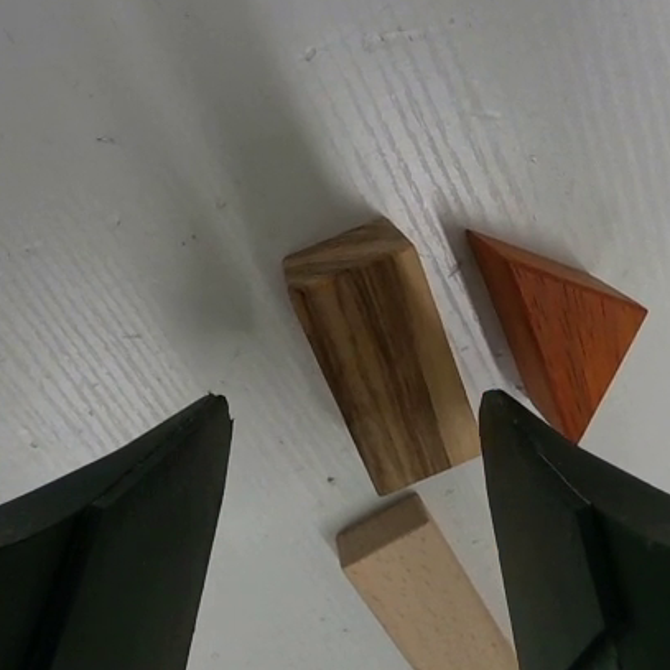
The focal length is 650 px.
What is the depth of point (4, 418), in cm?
16.6
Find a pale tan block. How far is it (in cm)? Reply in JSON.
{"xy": [432, 601], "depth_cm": 20.0}
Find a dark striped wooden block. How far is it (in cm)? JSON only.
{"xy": [377, 354], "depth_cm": 14.3}
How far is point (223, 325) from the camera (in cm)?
16.9
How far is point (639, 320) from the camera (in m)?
0.159
